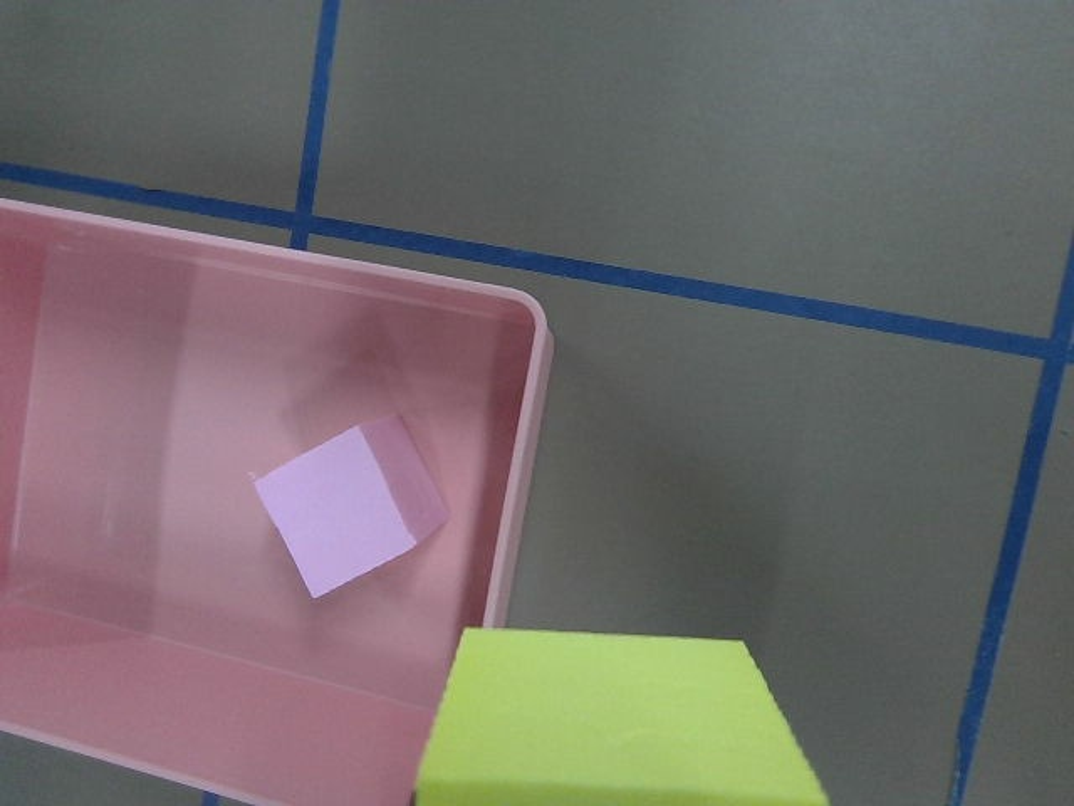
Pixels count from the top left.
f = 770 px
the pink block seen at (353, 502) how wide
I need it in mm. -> About 80 mm.
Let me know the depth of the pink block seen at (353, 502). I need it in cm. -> Roughly 36.8 cm.
